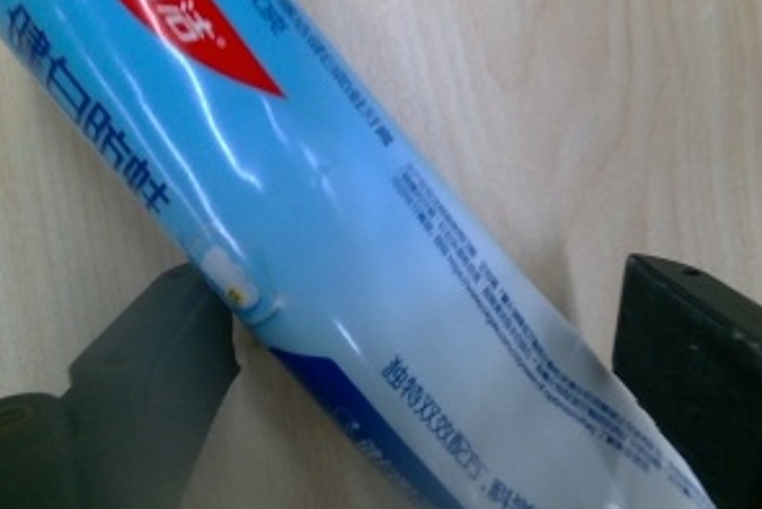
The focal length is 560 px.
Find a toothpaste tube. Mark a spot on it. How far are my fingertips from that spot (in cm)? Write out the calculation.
Where the fingertips would meet: pixel (418, 288), depth: about 11.2 cm
Toothpaste tube: pixel (174, 52), depth: about 6.9 cm
Ahead = object depth - fingertip depth = 6.9 - 11.2 = -4.3 cm
Right of the fingertips: about -3.3 cm
Down from the fingertips: about -3.1 cm
Total distance = sqrt(ahead^2 + right^2 + down^2) = sqrt((-4.3)^2 + (-3.3)^2 + (-3.1)^2) = 6.2 cm
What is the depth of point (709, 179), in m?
0.123
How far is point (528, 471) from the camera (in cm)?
7.6
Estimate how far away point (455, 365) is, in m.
0.086
